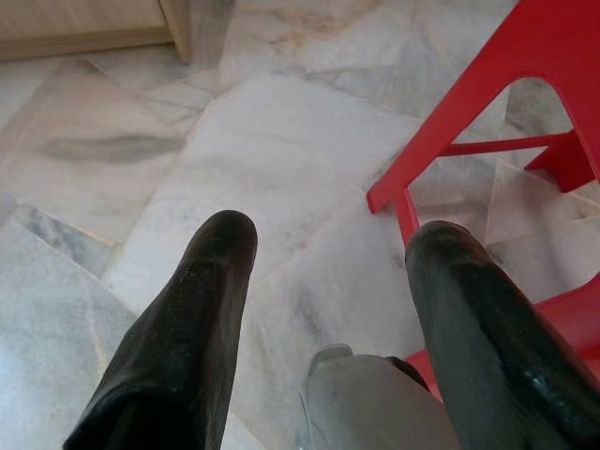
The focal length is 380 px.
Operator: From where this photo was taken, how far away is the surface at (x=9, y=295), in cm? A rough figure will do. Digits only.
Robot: 59
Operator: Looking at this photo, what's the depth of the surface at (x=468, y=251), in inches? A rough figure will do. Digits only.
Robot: 3
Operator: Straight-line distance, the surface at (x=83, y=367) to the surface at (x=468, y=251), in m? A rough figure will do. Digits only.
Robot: 0.63
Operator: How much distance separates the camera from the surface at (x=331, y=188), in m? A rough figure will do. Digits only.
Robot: 0.67
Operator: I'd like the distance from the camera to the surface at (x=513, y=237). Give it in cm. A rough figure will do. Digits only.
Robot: 65
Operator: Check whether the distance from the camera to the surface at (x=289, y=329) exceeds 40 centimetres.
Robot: Yes
